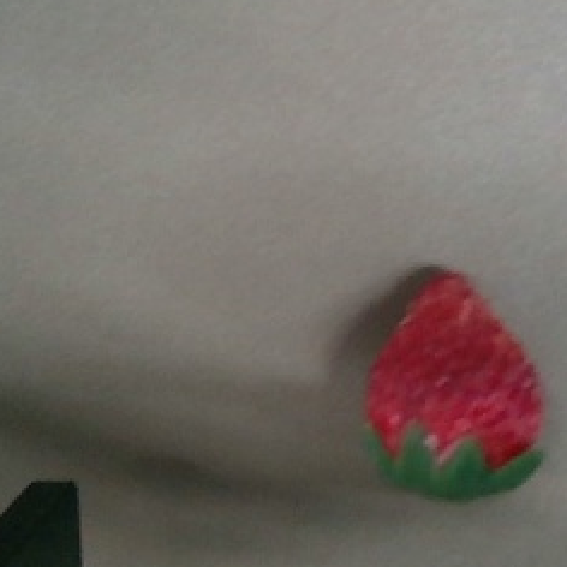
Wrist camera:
A gripper closing on the carried strawberry at (x=457, y=407) needs an opening of about 2.7 centimetres.
The estimated depth of the carried strawberry at (x=457, y=407) from the camera is 14.4 centimetres.
